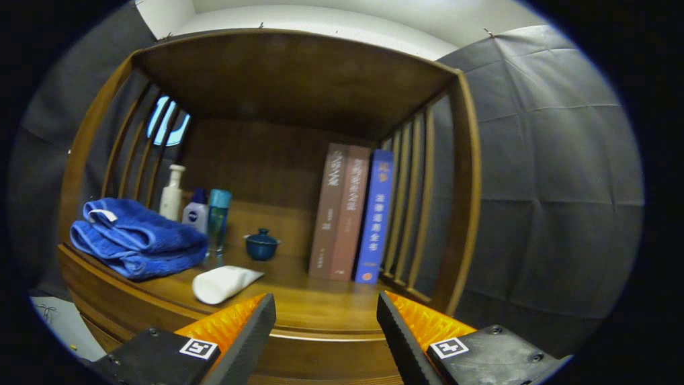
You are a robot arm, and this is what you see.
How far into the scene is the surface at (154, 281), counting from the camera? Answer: ~6.4 in.
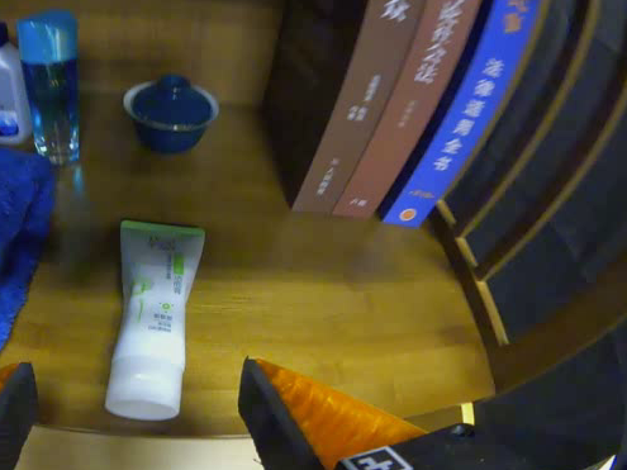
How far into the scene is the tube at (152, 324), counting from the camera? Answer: ~7.5 in.
